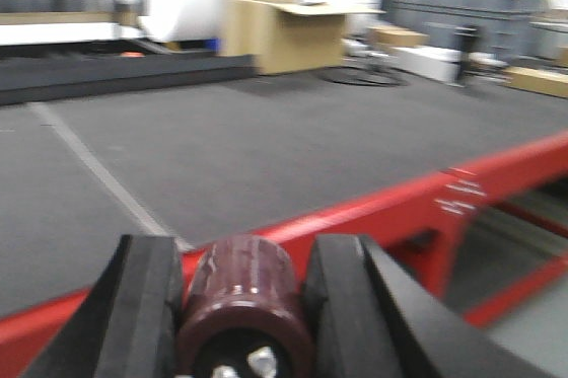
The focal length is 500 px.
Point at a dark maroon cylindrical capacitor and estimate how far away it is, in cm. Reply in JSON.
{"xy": [241, 315], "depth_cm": 9.3}
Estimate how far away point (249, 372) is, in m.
0.093
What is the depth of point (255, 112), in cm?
134.1
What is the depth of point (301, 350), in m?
0.091
